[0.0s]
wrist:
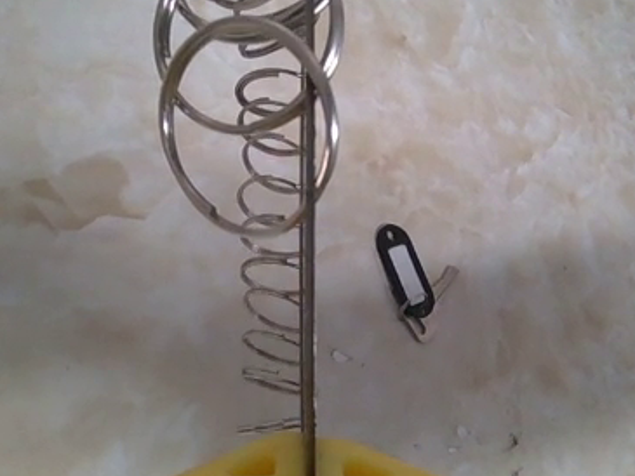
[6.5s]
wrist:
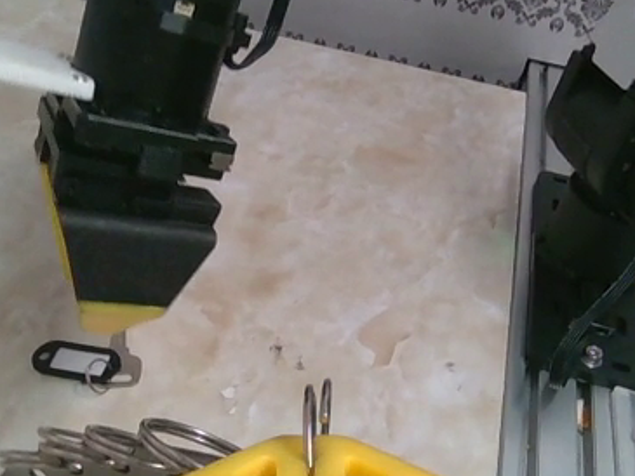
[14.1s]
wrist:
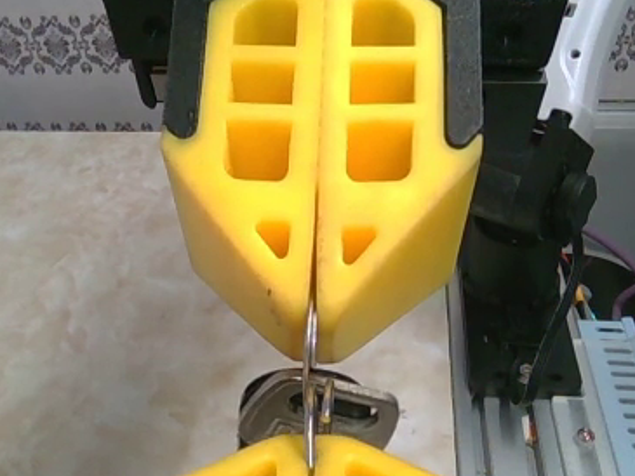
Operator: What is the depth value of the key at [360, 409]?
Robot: 11.9 cm
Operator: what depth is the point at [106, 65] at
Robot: 78.4 cm
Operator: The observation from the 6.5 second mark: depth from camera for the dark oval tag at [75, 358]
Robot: 36.7 cm
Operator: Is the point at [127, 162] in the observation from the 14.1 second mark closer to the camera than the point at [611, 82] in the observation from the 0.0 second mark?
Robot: no
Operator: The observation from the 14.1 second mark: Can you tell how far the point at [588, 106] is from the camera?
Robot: 40.1 cm
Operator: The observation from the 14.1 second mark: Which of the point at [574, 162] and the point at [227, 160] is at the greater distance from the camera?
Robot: the point at [574, 162]
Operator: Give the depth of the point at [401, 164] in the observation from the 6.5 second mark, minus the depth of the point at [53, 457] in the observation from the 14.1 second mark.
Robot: 12.7 cm
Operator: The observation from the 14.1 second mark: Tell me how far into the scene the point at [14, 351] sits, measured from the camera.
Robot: 49.0 cm
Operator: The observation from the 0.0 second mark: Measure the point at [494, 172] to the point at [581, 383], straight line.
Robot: 13.6 cm
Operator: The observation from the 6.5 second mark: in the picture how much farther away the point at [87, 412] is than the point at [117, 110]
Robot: 10.9 cm
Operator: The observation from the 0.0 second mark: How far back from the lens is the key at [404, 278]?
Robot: 33.6 cm
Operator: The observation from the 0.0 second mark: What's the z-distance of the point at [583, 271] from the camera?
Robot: 44.9 cm
